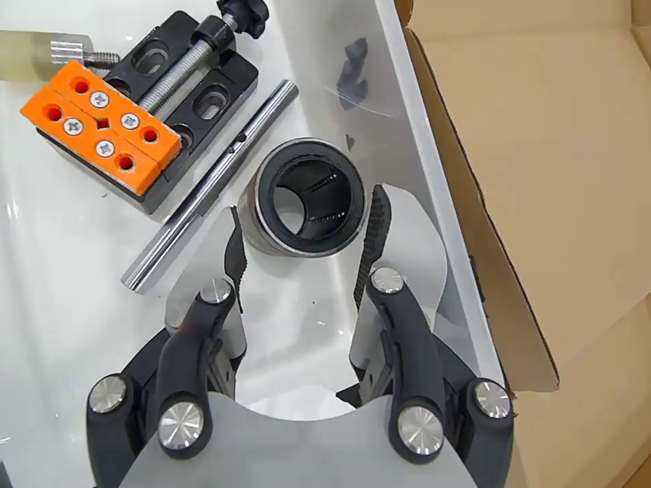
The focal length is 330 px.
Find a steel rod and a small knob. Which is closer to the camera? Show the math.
Steel rod: pixel (212, 184), depth ≈ 19.0 cm
Small knob: pixel (30, 55), depth ≈ 16.8 cm
Compare the depths: 16.8 < 19.0
Closer to the camera: small knob
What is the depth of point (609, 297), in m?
0.20
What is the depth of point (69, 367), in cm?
16.4
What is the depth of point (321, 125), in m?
0.21
